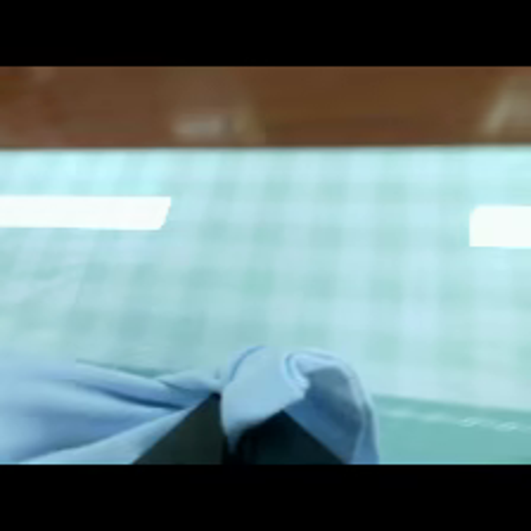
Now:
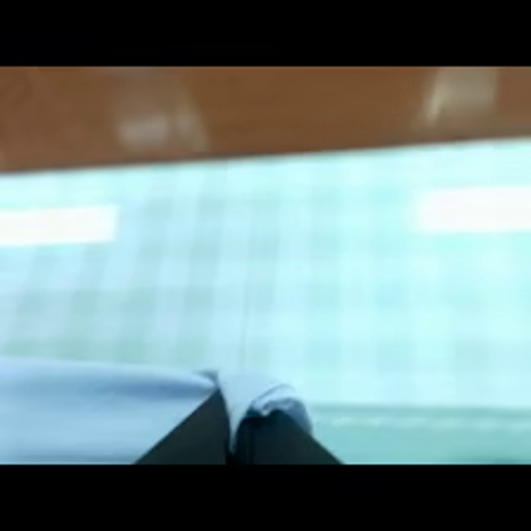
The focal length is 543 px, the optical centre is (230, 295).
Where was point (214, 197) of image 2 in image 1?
[269, 188]
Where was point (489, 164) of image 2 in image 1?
out of view
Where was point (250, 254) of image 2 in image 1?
[304, 245]
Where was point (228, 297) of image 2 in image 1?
[281, 286]
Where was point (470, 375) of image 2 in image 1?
out of view
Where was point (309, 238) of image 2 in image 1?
[365, 230]
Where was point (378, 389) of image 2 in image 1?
[433, 385]
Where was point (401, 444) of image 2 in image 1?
[457, 441]
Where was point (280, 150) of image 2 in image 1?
[338, 143]
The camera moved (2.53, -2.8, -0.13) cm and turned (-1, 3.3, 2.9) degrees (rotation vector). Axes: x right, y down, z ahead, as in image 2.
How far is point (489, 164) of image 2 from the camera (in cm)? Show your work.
Match in image 1: out of view, so can't triangulate
Depth by eye ≈ 69.2 cm
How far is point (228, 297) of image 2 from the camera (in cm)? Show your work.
Match in image 1: (281, 286)
Lens distortion: small
Corrected for the turn = (281, 286) rotated by (1, -3.3, -2.9) degrees = (249, 275)
Shift in y = 275 − 297 = -22 px
Pixels from centre = 275 − 295 = -20 px
Depth = (focal length × move down − pixels from centre × move ahead) / shift = (543 × (-2.8) − (-20) × (-0.13)) / (-22) = (-1520.4 − 2.6) / (-22) = -1523 / (-22) = 69.2 cm
